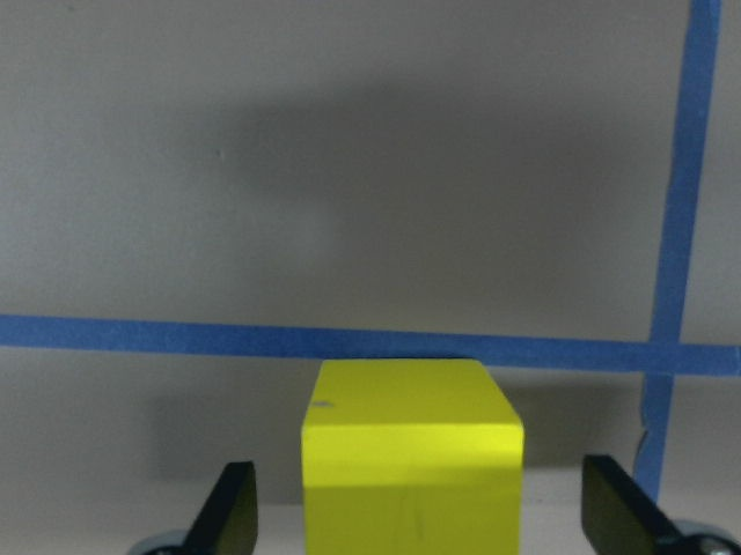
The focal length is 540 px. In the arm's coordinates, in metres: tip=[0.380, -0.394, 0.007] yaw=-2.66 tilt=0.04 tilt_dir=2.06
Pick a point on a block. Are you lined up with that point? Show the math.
Block: pixel (412, 442)
Spot straight below the gripper: (412, 453)
Error right in the image ≈ -0.004 m
Error up in the image ≈ 0.028 m
Image right, in the arm's axes = (cos(yaw), sin(yaw)) = (cos(-2.66), sin(-2.66)) = (-0.886, -0.463)
Image up, in the arm's axes = (-sin(yaw), cos(yaw)) = (0.463, -0.886)
Move = error right * image right + error up * image up = -0.004 * (-0.886, -0.463) + 0.028 * (0.463, -0.886) = (0.017, -0.023) m
New position = tip + move = (0.380, -0.394) + (0.017, -0.023) = (0.397, -0.417) m
Distance to move = sqrt(0.017^2 + (-0.023)^2) = 0.029 m
Lined up (within 0.02 m)? 0.029 >= 0.02, so no
